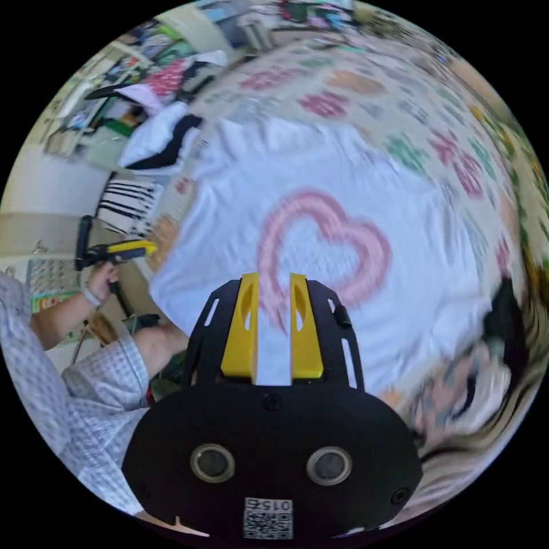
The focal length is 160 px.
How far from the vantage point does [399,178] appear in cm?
21.8

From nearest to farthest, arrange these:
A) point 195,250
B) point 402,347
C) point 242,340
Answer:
point 242,340, point 402,347, point 195,250

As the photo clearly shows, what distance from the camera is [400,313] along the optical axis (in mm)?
240

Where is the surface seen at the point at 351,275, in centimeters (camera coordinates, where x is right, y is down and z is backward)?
(13.0, -0.6, -26.0)

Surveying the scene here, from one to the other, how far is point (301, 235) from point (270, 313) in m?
0.154

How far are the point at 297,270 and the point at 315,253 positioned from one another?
0.044 m

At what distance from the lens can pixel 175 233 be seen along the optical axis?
360mm

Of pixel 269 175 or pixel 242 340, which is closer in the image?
pixel 242 340

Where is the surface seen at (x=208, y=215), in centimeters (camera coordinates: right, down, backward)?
(-15.0, -14.2, -32.2)

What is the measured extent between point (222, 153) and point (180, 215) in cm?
19.1

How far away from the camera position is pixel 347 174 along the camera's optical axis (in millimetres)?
246

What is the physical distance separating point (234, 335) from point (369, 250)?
0.865 feet

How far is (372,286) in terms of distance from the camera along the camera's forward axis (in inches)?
9.88

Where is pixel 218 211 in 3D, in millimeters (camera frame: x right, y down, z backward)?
(-123, -145, -312)

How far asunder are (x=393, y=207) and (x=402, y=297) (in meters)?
0.164

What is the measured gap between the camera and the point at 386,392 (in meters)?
0.252

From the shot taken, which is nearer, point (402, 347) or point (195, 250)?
point (402, 347)

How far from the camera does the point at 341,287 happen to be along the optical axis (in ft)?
0.872

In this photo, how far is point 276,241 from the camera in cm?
28.9

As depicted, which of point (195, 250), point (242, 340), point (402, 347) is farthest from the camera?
point (195, 250)

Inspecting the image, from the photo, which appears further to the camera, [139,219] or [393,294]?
[139,219]

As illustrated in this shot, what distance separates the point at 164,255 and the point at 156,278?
0.238ft

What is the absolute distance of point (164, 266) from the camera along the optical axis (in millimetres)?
375
